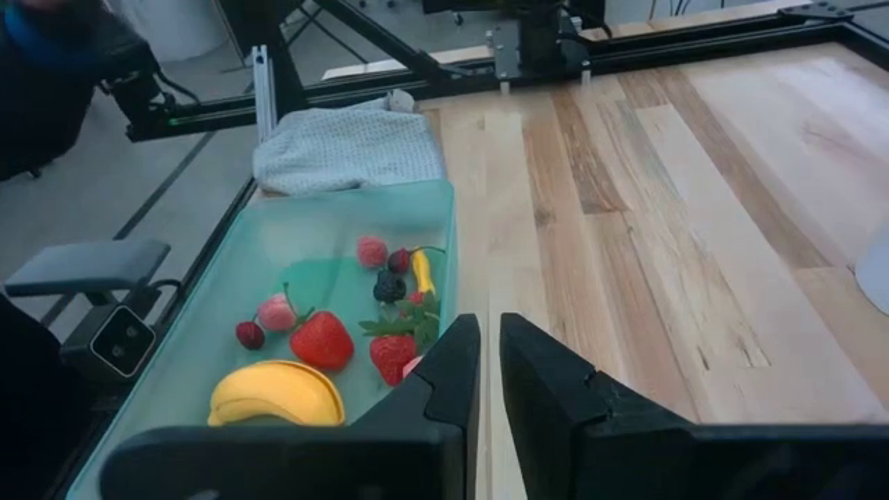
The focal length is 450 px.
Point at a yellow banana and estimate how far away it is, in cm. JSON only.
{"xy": [275, 396], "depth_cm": 28.7}
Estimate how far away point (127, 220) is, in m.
2.183
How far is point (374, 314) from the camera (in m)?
0.365
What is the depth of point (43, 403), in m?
0.341
